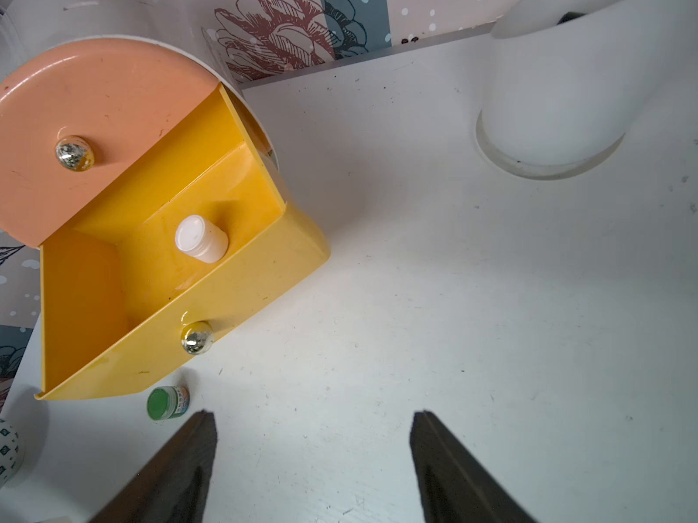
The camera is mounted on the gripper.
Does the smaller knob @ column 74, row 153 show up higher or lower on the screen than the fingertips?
The smaller knob @ column 74, row 153 is higher in the image.
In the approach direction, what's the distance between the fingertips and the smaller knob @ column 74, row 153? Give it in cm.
15.1 cm from the fingertips.
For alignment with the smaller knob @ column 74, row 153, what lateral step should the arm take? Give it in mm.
Something like 167 mm left.
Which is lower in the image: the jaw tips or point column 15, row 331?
In the image, the jaw tips appear lower than point column 15, row 331.
